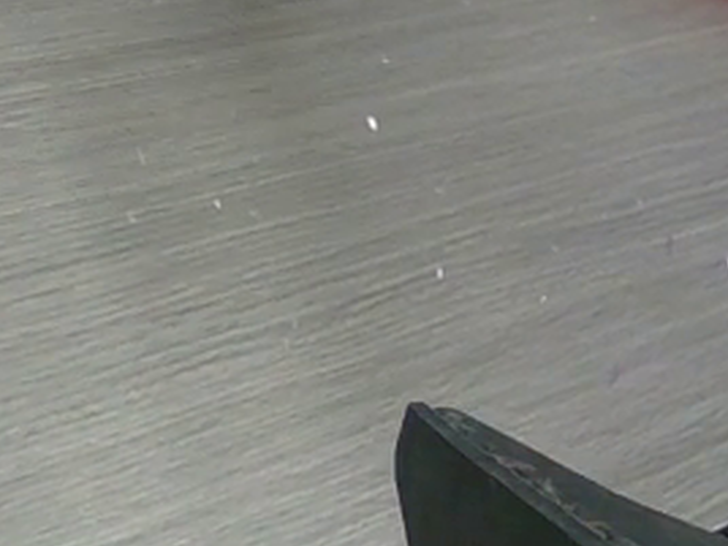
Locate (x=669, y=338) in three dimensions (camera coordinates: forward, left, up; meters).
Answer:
(0.523, -0.120, -0.027)

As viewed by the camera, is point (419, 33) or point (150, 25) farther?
point (419, 33)

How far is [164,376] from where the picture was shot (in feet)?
1.251

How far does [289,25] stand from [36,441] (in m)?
0.191

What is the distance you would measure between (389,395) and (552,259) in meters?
0.103

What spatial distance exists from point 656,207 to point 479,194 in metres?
0.095

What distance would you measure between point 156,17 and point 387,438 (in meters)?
0.171

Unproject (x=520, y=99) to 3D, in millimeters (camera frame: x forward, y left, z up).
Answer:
(512, -60, 71)

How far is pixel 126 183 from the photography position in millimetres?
392

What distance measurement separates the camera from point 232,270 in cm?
40.7

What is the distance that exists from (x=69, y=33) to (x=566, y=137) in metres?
0.222

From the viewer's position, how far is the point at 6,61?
37.7 centimetres

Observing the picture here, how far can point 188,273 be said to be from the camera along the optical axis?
0.397 m

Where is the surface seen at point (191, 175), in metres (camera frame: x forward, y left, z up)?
(0.408, 0.061, 0.034)

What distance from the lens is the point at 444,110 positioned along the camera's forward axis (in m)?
0.485

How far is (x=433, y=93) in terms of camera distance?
1.590 feet

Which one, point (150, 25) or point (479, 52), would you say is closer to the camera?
point (150, 25)

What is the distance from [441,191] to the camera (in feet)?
1.551

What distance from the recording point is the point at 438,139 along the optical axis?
1.573ft

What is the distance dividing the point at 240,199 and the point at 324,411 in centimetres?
7.9
